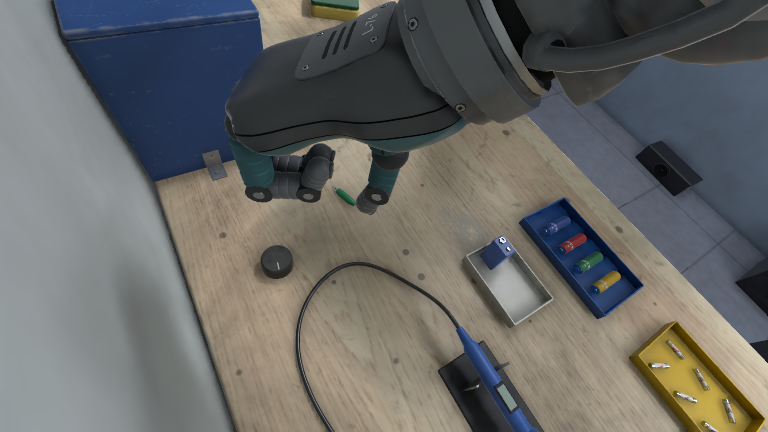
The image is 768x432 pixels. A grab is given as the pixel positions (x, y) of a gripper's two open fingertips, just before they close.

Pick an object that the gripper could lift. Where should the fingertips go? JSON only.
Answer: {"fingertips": [[477, 266], [518, 257]]}

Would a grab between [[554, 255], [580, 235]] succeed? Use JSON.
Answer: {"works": true}

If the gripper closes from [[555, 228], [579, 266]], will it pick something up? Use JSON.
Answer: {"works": false, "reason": "blocked"}

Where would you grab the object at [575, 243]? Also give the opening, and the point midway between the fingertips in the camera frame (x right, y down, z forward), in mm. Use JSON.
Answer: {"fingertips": [[560, 236], [577, 255]], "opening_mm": 35, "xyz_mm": [271, 44, 509]}

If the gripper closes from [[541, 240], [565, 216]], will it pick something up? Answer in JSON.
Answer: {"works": true}

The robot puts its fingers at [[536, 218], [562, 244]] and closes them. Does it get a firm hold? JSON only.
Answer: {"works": false, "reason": "blocked"}

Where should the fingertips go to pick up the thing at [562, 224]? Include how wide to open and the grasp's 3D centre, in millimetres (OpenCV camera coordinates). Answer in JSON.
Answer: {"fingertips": [[545, 219], [561, 237]], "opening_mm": 35, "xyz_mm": [254, 18, 521]}

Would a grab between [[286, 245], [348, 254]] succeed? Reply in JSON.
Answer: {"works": false, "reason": "finger_hits_object"}

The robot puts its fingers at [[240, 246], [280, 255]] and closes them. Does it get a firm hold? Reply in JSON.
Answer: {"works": false, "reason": "finger_hits_object"}

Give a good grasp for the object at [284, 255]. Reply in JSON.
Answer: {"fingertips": [[250, 269], [301, 259]]}

